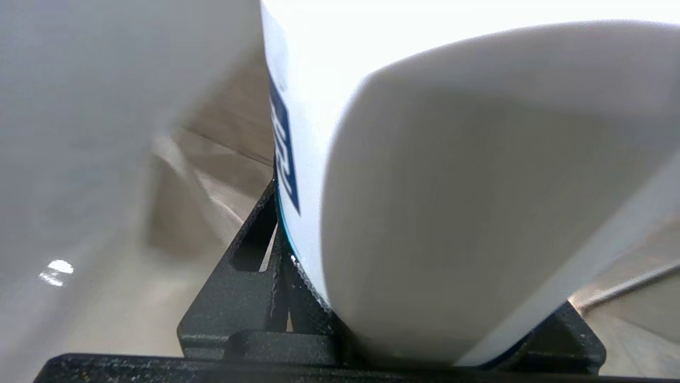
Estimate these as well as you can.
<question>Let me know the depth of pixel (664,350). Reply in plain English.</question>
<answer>The camera is 16.1 inches from pixel (664,350).</answer>
